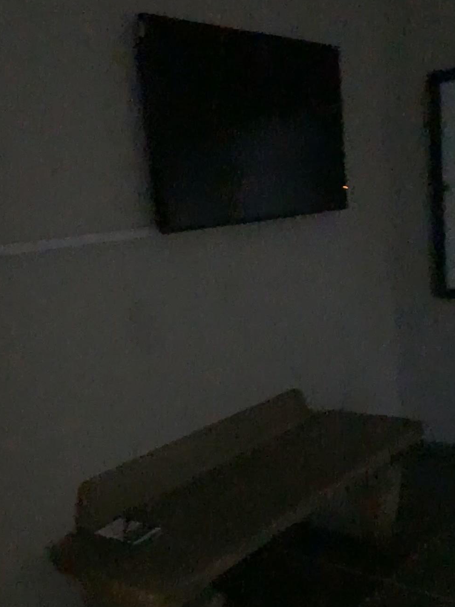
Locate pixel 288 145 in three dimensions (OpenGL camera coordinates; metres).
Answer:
(0.26, 0.67, -3.20)

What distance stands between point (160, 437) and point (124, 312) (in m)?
0.50

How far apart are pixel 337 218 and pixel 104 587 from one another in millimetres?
2126

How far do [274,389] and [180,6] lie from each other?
1619 mm

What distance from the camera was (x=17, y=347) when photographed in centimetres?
225

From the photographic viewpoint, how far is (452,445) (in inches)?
159

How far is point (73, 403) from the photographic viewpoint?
7.94ft

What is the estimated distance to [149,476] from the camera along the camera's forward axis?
8.66ft

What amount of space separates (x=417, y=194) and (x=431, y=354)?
861mm

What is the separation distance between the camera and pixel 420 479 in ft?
12.1

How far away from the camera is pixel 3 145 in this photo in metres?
2.20

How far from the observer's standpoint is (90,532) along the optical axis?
7.71 ft

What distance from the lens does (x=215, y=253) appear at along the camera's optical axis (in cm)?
297

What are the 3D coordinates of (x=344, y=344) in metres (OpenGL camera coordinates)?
(0.59, -0.21, -3.76)

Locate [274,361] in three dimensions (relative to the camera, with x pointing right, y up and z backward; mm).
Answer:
(211, -259, -3301)

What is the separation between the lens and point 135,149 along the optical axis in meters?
2.61

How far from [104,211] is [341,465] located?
4.32 feet
